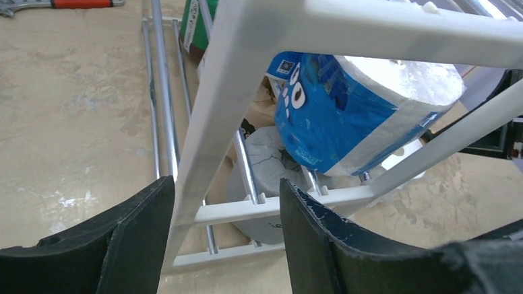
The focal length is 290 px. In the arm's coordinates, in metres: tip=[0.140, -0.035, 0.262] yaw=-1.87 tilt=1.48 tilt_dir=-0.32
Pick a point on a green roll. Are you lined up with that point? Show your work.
Green roll: pixel (192, 31)
Where the gripper would land if lowered straight down: (226, 181)
Offset right in the image: about -0.031 m
Offset up in the image: about 0.376 m
Image right, in the arm's axes = (cos(yaw), sin(yaw)) = (cos(-1.87), sin(-1.87)) = (-0.295, -0.956)
Image up, in the arm's axes = (-sin(yaw), cos(yaw)) = (0.956, -0.295)
Move = offset right * image right + offset up * image up = -0.031 * (-0.295, -0.956) + 0.376 * (0.956, -0.295) = (0.369, -0.081) m
Goal = tip + move = (0.140, -0.035) + (0.369, -0.081) = (0.509, -0.116) m
Distance to move = sqrt(0.369^2 + (-0.081)^2) = 0.378 m
Lined up (within 0.02 m)? 0.378 >= 0.02, so no
